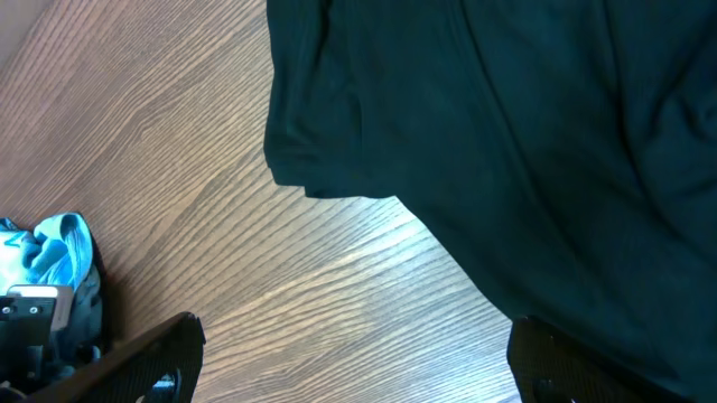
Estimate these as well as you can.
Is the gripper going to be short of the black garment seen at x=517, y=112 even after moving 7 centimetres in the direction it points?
Yes

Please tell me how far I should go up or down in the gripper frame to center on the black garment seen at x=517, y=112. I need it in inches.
Up 0.9 inches

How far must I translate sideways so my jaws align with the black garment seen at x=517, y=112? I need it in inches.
Right 4.2 inches

